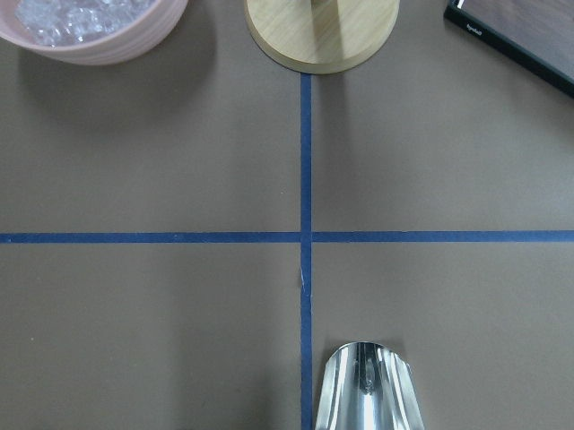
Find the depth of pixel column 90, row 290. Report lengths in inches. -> 15.4 inches.
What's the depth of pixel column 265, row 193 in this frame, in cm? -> 39.2 centimeters.
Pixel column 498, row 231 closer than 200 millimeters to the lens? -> No.
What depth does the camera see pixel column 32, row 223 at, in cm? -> 40.2 centimeters.
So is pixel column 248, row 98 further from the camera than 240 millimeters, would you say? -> Yes.
